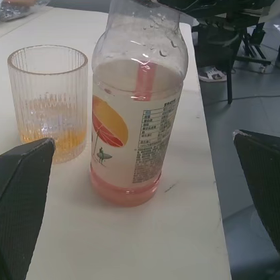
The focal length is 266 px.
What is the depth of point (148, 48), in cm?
16.3
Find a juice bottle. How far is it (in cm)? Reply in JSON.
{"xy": [134, 119], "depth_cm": 17.9}
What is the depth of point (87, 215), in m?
0.21
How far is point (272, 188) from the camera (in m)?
0.08
